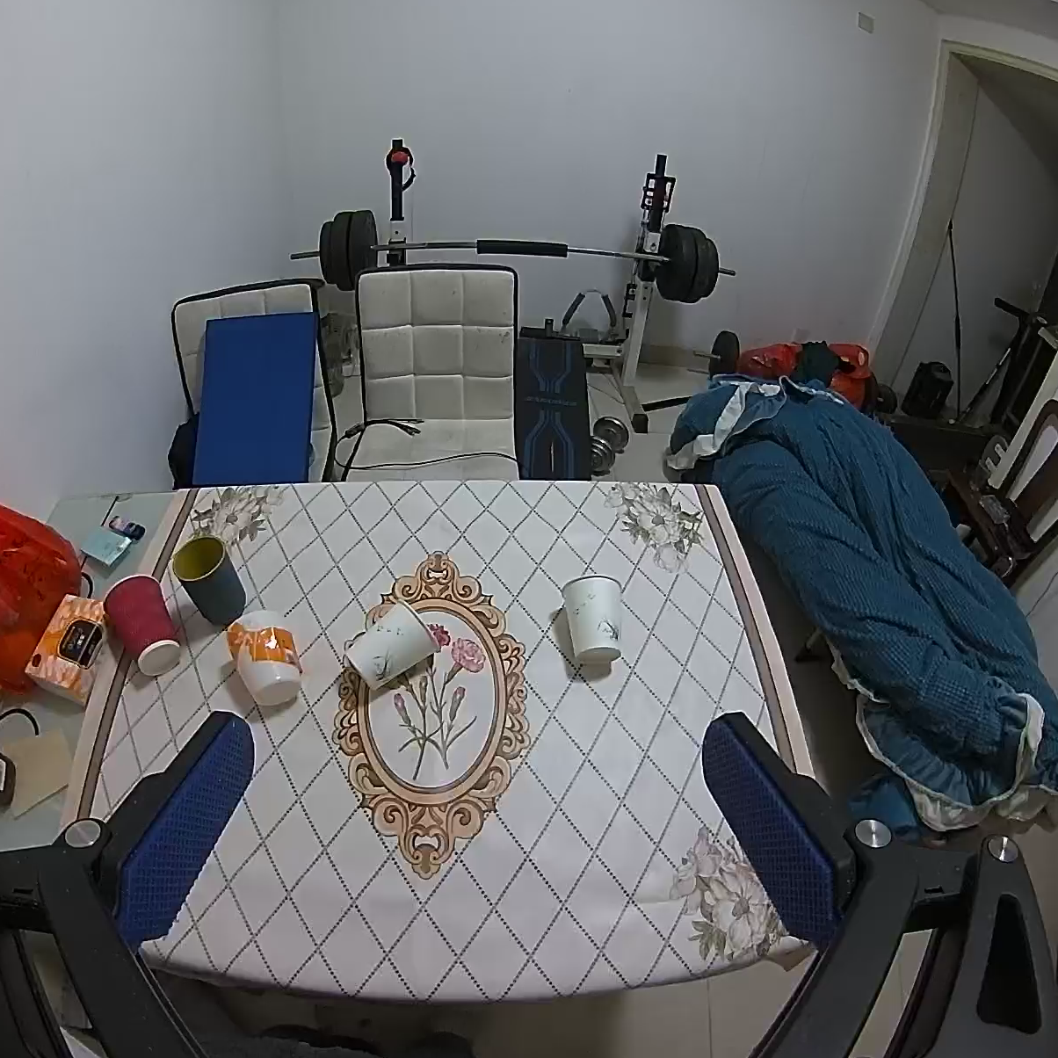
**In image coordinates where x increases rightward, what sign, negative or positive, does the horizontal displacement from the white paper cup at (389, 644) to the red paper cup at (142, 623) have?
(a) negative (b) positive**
a

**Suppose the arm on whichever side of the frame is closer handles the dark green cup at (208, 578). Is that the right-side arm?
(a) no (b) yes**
a

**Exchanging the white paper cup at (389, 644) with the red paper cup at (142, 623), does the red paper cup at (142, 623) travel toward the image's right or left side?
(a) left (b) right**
b

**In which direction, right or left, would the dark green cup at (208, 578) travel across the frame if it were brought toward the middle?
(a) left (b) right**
b

